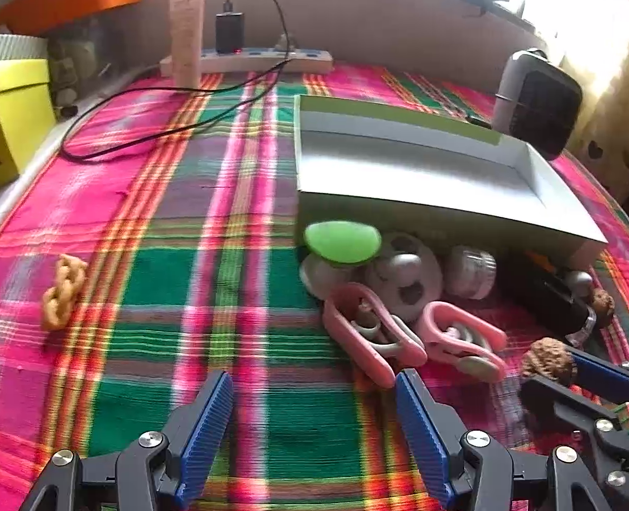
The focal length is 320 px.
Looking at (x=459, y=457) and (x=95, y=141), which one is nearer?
(x=459, y=457)

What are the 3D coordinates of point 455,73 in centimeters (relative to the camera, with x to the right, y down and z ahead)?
(29.9, -40.3, 56.9)

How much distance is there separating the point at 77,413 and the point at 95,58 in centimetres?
51.2

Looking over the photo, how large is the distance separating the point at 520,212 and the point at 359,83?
11.64 inches

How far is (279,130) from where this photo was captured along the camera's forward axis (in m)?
0.270

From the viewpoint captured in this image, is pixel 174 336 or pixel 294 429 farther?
pixel 174 336

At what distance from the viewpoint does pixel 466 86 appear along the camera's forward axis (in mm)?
591

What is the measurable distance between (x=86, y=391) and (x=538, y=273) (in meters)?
0.245

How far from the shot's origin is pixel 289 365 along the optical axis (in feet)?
0.422

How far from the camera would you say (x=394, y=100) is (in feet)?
1.237

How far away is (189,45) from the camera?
11.61 inches

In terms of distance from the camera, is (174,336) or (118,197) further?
(118,197)

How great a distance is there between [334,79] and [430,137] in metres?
0.208

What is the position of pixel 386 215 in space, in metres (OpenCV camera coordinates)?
(0.037, -0.021, 0.160)

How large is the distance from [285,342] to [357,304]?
3.6 centimetres

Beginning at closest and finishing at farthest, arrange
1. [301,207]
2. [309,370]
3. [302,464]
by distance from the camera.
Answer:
[302,464] < [309,370] < [301,207]

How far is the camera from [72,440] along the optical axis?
0.089 metres

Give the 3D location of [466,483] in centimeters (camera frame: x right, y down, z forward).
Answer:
(3.7, 5.4, 5.7)

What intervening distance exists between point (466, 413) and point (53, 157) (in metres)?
0.386

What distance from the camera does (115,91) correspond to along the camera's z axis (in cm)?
36.9

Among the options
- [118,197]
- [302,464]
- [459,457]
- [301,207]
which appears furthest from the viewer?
[118,197]

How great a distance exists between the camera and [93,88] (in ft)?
1.205

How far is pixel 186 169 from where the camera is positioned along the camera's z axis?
0.218 meters
